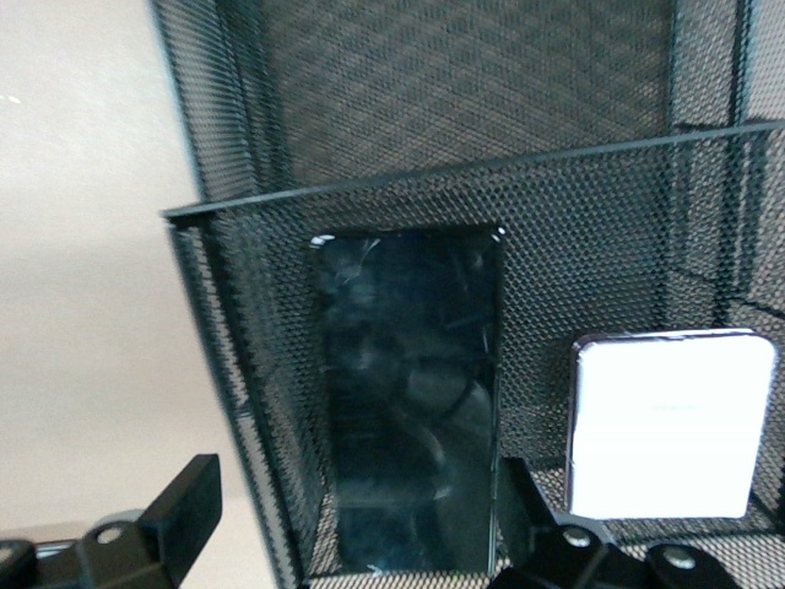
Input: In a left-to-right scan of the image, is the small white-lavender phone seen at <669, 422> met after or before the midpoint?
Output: after
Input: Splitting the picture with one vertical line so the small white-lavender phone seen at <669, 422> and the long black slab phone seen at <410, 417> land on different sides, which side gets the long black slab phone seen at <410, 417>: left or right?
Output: left
